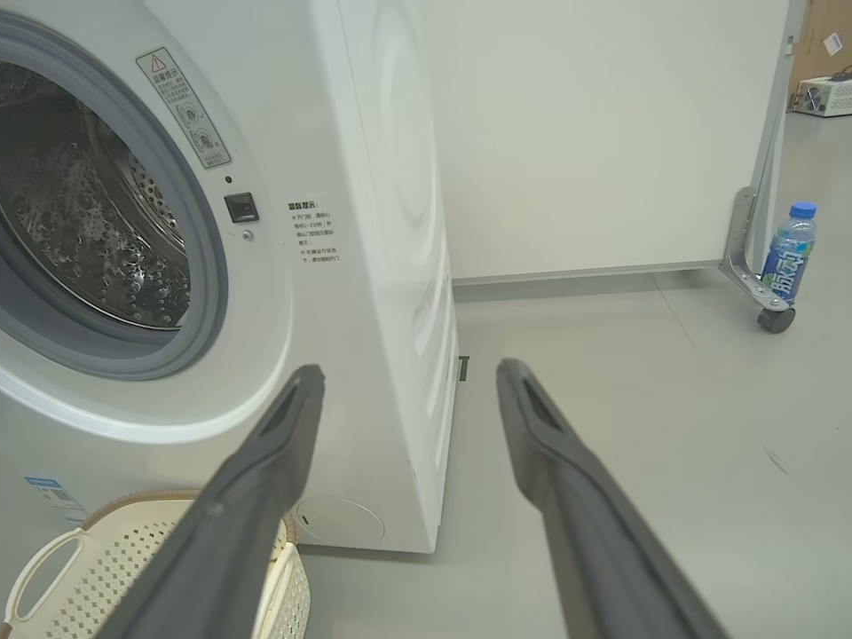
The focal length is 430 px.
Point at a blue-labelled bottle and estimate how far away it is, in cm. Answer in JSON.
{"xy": [792, 240], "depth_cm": 73.6}
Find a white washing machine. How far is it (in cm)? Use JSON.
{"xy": [245, 205], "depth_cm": 32.9}
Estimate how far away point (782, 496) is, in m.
0.529
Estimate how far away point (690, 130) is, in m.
0.725
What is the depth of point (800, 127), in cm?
163.1
